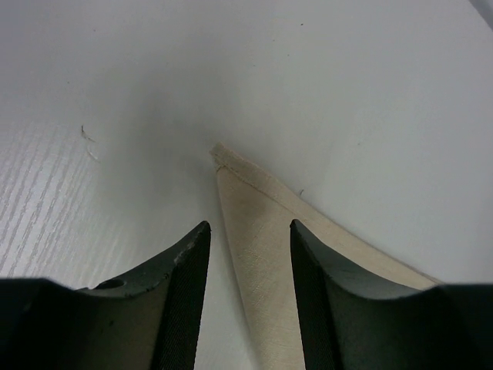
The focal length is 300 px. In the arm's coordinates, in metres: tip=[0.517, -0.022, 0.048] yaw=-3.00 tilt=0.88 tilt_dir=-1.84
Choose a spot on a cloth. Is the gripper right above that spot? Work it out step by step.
Cloth: pixel (259, 206)
Spot straight below the gripper: (227, 214)
Offset right in the picture ≈ 0.020 m
Offset up in the picture ≈ 0.004 m
Picture right, in the arm's axes = (cos(yaw), sin(yaw)) = (cos(-3.00), sin(-3.00)) = (-0.990, -0.141)
Picture up, in the arm's axes = (-sin(yaw), cos(yaw)) = (0.141, -0.990)
Move = offset right * picture right + offset up * picture up = 0.020 * (-0.990, -0.141) + 0.004 * (0.141, -0.990) = (-0.019, -0.007) m
New position = tip + move = (0.517, -0.022) + (-0.019, -0.007) = (0.498, -0.029) m
Distance to move = sqrt((-0.019)^2 + (-0.007)^2) = 0.02025 m
Lined up (within 0.02 m)? 0.02025 >= 0.02, so no
